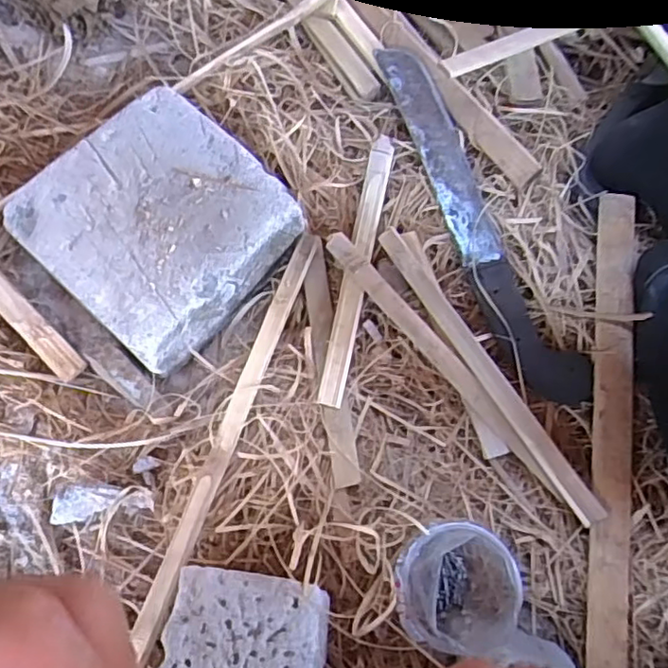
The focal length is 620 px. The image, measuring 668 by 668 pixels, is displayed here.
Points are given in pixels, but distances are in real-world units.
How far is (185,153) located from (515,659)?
1.635ft

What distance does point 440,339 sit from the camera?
1.774ft

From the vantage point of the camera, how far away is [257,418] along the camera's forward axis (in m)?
0.544

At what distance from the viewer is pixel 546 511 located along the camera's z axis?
517 mm

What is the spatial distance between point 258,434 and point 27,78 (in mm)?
497

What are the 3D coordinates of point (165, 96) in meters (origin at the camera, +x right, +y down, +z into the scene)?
(-0.163, -0.228, 0.597)

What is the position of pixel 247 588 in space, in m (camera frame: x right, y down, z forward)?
(-0.063, 0.186, 0.454)

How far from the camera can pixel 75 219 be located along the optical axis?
0.542 metres

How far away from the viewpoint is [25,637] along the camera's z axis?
0.379 ft

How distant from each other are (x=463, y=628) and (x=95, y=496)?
1.054 feet

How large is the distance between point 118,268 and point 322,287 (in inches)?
7.13

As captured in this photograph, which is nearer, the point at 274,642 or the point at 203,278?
the point at 274,642

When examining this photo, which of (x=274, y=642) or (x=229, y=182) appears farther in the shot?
(x=229, y=182)

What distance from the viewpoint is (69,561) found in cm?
52.4

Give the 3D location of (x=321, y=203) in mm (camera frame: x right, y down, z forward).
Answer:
(-13, -129, 615)

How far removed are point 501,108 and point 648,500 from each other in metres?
0.391

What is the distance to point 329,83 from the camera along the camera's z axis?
661 millimetres

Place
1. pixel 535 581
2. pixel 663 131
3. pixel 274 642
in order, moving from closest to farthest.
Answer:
1. pixel 274 642
2. pixel 535 581
3. pixel 663 131

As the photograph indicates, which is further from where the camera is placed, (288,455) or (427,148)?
(427,148)

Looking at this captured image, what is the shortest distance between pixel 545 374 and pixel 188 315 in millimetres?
310

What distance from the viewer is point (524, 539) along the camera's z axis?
0.527 metres

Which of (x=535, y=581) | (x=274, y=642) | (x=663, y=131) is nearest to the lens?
(x=274, y=642)

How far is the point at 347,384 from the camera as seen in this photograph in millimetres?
561
